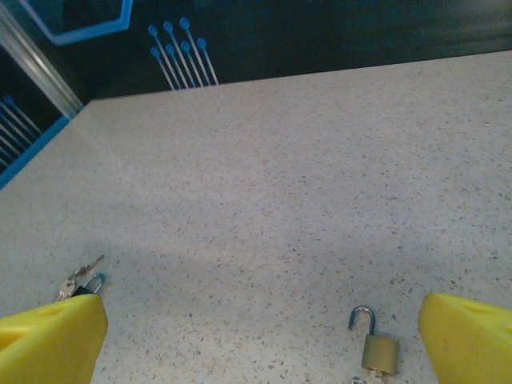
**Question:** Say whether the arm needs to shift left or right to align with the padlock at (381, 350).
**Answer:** right

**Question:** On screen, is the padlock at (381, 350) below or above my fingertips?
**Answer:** below

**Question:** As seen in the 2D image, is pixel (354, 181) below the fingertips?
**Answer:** no

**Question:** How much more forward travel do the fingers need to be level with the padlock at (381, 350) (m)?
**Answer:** ~0.093 metres

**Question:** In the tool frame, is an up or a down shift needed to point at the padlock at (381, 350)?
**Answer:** down

